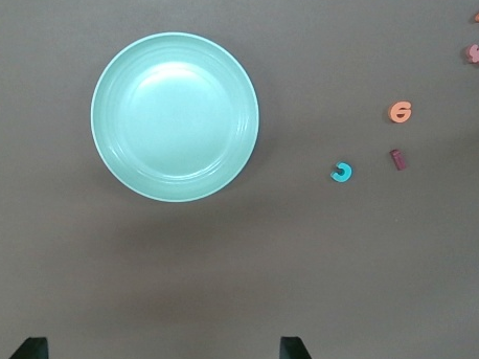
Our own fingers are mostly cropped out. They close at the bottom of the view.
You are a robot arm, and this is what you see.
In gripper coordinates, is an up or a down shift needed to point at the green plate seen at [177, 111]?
up
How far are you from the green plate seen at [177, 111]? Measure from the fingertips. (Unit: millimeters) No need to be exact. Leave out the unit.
366
